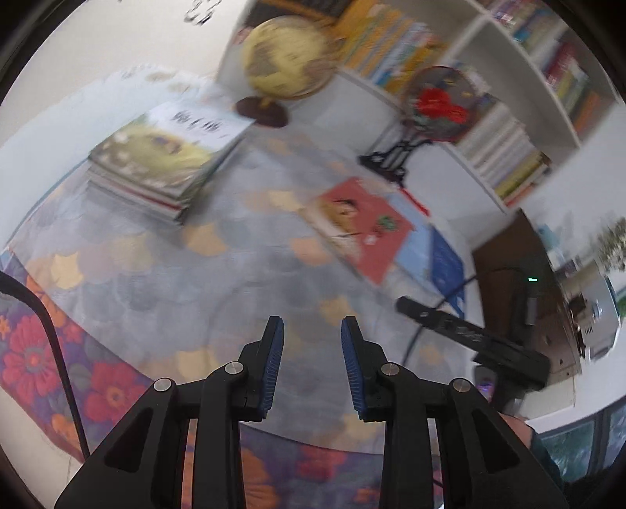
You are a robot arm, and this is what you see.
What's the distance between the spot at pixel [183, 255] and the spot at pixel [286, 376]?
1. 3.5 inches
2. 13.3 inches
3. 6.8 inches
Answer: 3
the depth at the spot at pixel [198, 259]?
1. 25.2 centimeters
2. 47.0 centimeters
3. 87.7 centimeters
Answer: 1
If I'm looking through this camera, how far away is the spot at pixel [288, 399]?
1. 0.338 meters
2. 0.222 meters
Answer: 2
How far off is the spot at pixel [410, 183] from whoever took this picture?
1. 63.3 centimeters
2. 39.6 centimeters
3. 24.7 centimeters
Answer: 1
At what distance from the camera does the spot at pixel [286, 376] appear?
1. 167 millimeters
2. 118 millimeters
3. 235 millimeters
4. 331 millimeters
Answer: 3
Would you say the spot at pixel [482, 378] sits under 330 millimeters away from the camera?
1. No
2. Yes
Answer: 2
